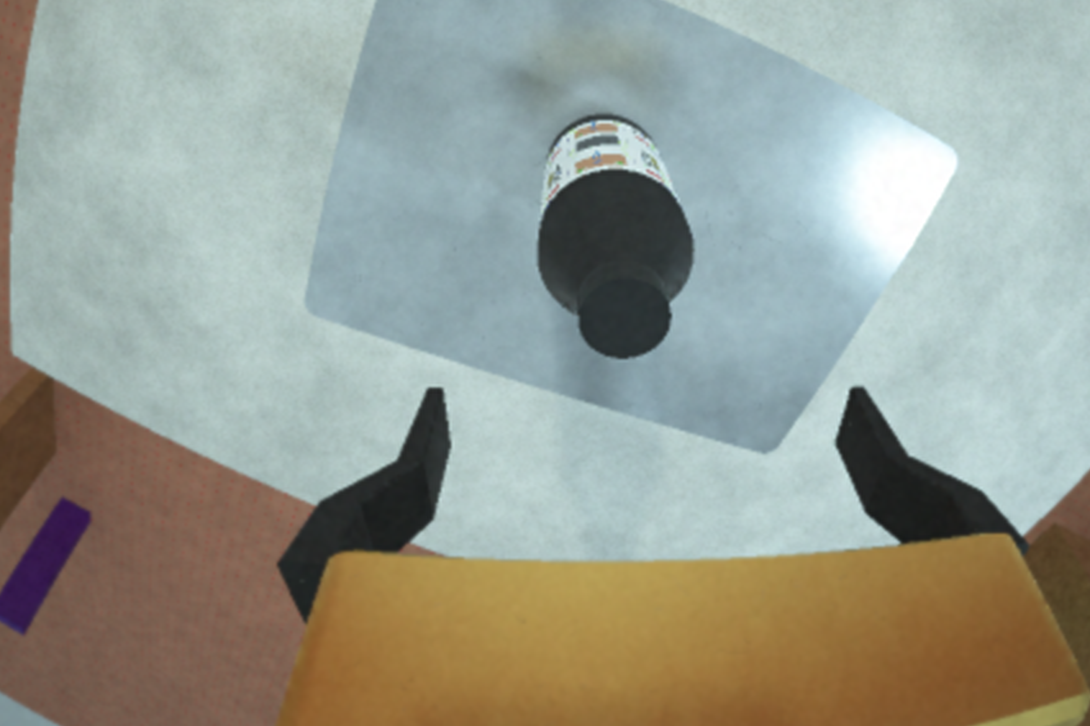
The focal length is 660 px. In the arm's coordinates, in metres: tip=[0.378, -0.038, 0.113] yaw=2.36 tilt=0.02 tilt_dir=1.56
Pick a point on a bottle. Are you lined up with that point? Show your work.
Bottle: at (611, 234)
Going straight down, the gripper lands at: (634, 314)
Offset right in the image ≈ -0.006 m
Offset up in the image ≈ 0.016 m
Image right, in the arm's axes = (cos(yaw), sin(yaw)) = (cos(2.36), sin(2.36)) = (-0.710, 0.704)
Image up, in the arm's axes = (-sin(yaw), cos(yaw)) = (-0.704, -0.710)
Move = offset right × image right + offset up × image up = -0.006 × (-0.710, 0.704) + 0.016 × (-0.704, -0.710) = (-0.007, -0.016) m
Goal = tip + move = (0.378, -0.038) + (-0.007, -0.016) = (0.371, -0.054) m
Length of the move = √((-0.007)² + (-0.016)²) = 0.017 m
Lined up (within 0.02 m)? 0.017 < 0.02, so yes
